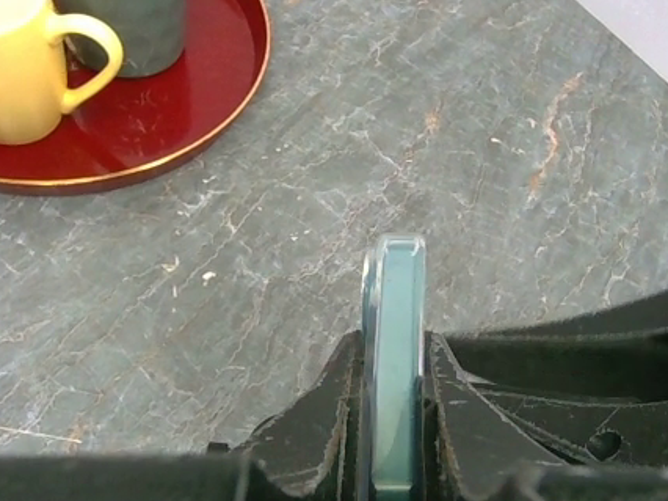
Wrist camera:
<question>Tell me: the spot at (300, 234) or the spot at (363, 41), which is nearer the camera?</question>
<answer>the spot at (300, 234)</answer>
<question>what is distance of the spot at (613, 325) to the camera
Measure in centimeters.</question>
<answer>16.8 cm</answer>
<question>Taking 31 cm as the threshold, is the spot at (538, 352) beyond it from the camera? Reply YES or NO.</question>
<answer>NO</answer>
